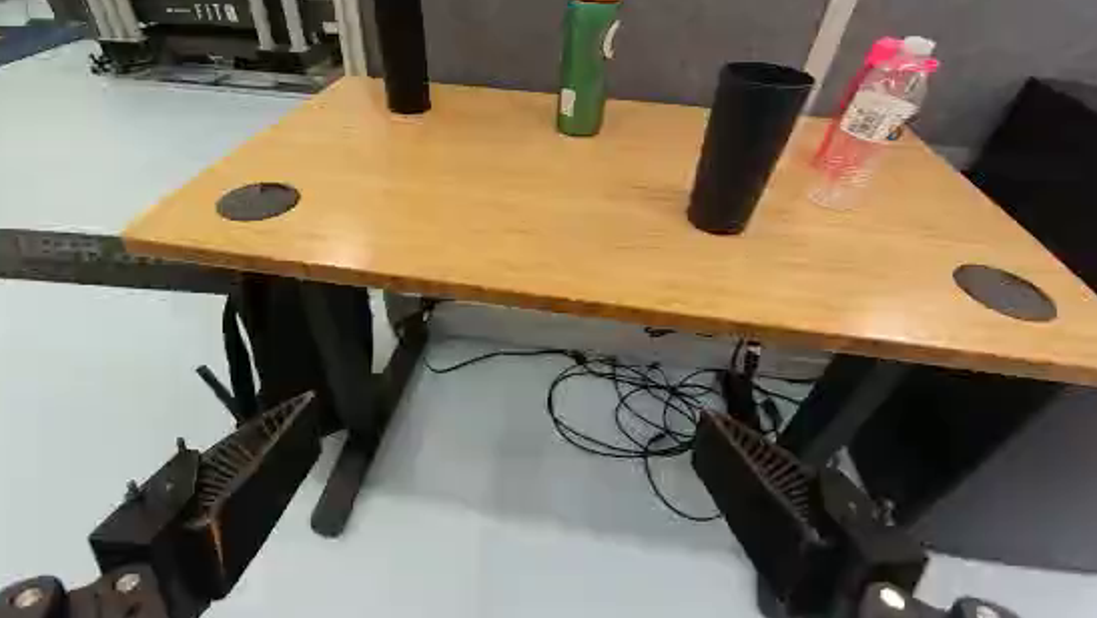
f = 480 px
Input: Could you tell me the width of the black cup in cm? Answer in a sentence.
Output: The black cup has a width of 7.2cm.
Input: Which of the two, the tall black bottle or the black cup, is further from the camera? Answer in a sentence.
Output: Of the tall black bottle and the black cup, the one farther from the camera is the tall black bottle.
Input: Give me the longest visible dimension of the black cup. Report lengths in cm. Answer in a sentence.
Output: The maximum extent of the black cup is roughly 17.1cm.
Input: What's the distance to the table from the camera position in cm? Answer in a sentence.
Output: The table appears at a camera distance of 50.0cm.
